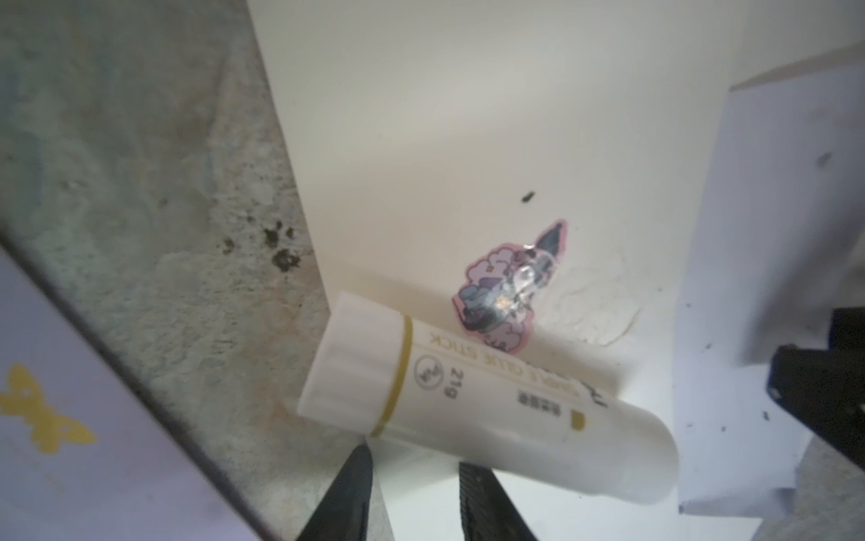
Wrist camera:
A person faces the camera. To push the cream envelope toward the purple card seen at [70, 445], which way should they slide it, their right or left?
=> Right
Sliding the camera sideways to centre the letter, which way should it move, left or right?
=> Right
If a box is put right beside the purple card seen at [70, 445] on its right-hand side in the picture, is it horizontally closer to the letter than the purple card seen at [70, 445] is?
=> Yes
